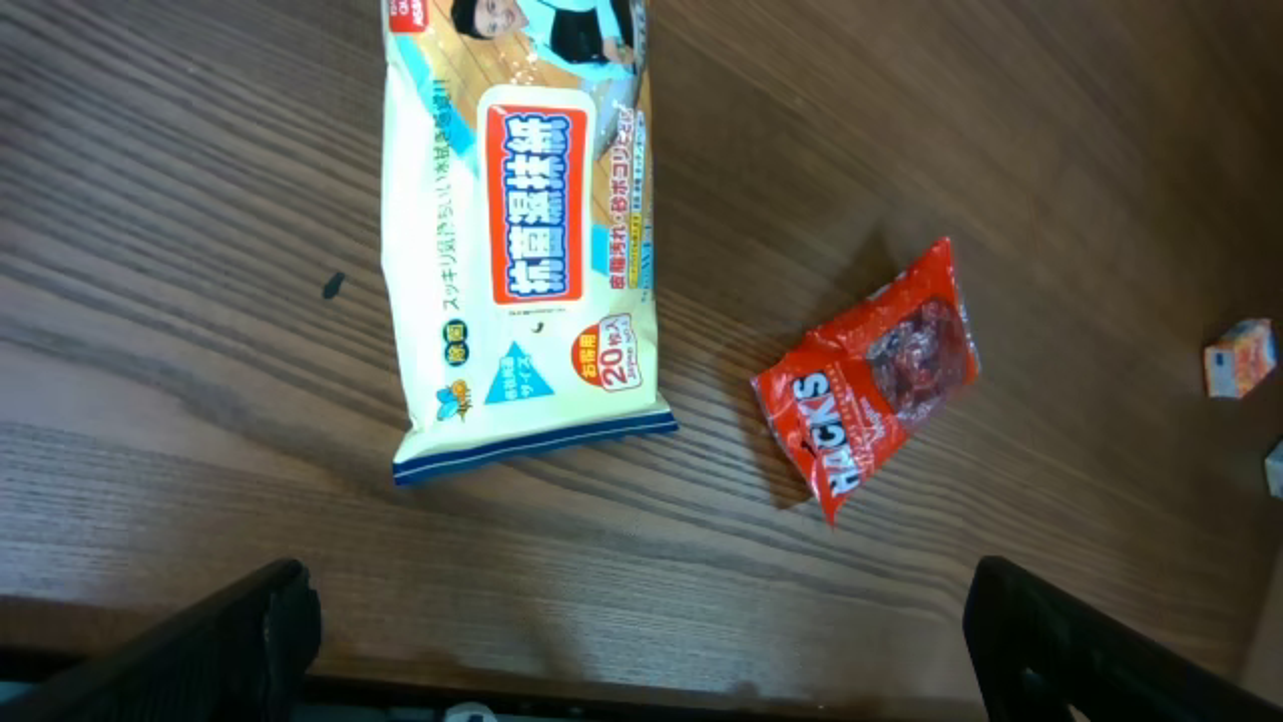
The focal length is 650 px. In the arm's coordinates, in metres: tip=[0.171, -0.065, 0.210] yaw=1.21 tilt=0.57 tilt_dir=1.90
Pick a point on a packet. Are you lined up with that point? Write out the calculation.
Packet: pixel (852, 392)
Where the gripper would land: (427, 395)
Offset right in the picture ≈ 0.236 m
Offset up in the picture ≈ -0.011 m
Picture right, in the arm's axes = (cos(yaw), sin(yaw)) = (cos(1.21), sin(1.21)) = (0.353, 0.936)
Picture up, in the arm's axes = (-sin(yaw), cos(yaw)) = (-0.936, 0.353)
Move = offset right × picture right + offset up × picture up = 0.236 × (0.353, 0.936) + (-0.011) × (-0.936, 0.353) = (0.094, 0.217) m
New position = tip + move = (0.171, -0.065) + (0.094, 0.217) = (0.265, 0.152) m
Distance to move = √(0.094² + 0.217²) = 0.236 m
Lined up (within 0.02 m)? 0.236 ≥ 0.02, so no
